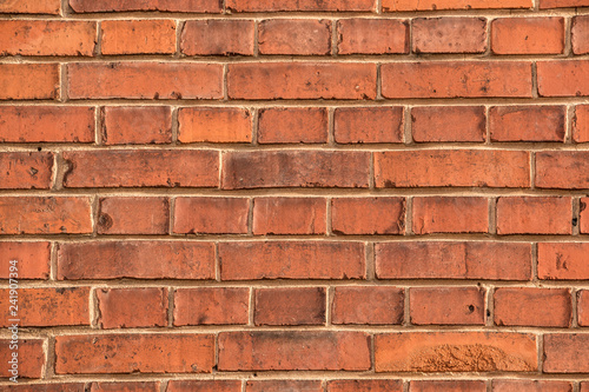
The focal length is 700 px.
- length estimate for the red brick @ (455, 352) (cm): 21.6
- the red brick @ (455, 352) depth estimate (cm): 93.7
